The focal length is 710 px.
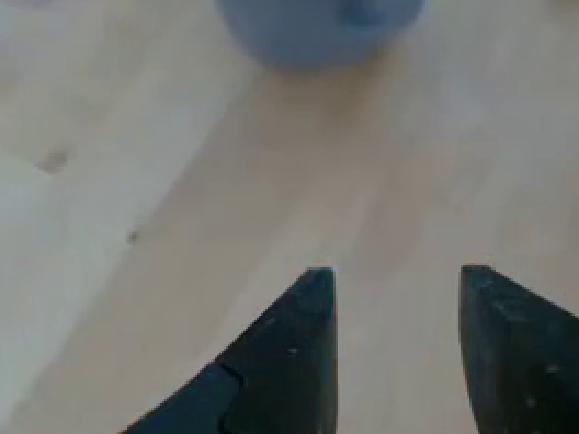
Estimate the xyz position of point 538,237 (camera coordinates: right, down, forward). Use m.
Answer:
(0.088, 0.007, 0.247)

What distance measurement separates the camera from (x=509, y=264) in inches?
9.64

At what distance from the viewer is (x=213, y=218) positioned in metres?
0.27

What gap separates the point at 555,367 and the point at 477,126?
0.684 ft

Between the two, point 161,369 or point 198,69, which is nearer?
point 161,369

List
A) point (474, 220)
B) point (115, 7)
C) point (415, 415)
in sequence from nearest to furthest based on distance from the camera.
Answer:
point (415, 415)
point (474, 220)
point (115, 7)

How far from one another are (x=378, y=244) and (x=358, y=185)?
0.082 ft

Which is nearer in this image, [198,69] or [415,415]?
[415,415]

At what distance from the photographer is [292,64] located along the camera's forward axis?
290mm

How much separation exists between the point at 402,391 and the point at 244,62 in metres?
0.15

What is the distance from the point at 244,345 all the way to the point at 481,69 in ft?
0.75

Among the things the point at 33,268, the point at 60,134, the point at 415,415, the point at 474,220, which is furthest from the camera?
the point at 60,134

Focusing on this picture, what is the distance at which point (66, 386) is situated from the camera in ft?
0.83

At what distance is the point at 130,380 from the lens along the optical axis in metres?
0.25

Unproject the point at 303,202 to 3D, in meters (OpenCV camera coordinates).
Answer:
(0.006, -0.006, 0.267)

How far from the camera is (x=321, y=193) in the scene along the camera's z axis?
0.27 m

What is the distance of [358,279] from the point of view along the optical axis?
0.25m

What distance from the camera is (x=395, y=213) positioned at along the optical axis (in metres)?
0.26

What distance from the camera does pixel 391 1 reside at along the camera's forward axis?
0.705 ft

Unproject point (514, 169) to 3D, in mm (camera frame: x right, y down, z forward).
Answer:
(84, -18, 259)

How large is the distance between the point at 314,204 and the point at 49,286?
10.3 centimetres
